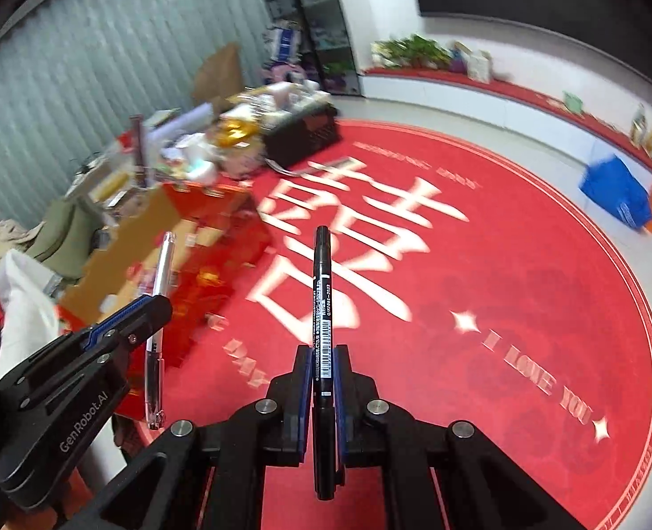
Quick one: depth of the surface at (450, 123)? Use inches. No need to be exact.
55 inches
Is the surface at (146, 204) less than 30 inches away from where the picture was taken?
Yes
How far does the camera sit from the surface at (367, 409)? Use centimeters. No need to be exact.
7 centimeters
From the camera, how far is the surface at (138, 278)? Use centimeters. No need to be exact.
40 centimeters
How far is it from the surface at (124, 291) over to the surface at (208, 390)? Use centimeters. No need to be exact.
29 centimeters
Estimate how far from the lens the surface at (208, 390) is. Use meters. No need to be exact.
0.24 meters
